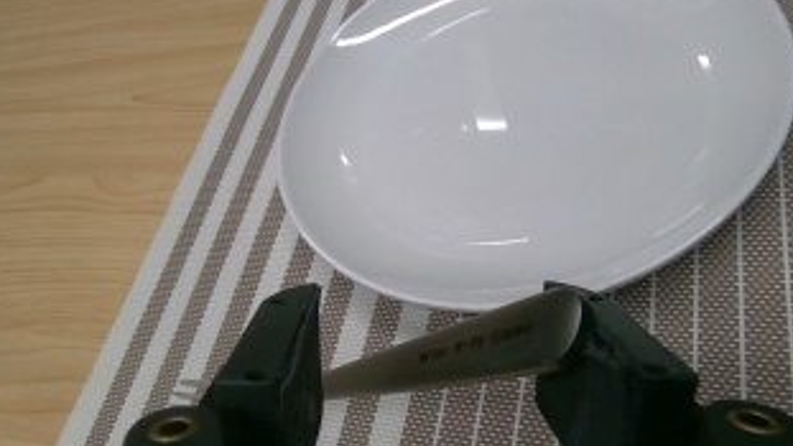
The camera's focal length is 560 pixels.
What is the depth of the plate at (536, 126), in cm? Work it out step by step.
True size ≈ 18.8 cm
Edges: (281, 146), (778, 146)
Size in pixels = 778 − 281 = 497 px
Distance = focal length × true size / size in pixels = 560 × 18.8 / 497 = 21.2 cm
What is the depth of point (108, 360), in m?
0.249
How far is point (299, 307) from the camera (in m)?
0.094
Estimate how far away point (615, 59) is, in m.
0.233
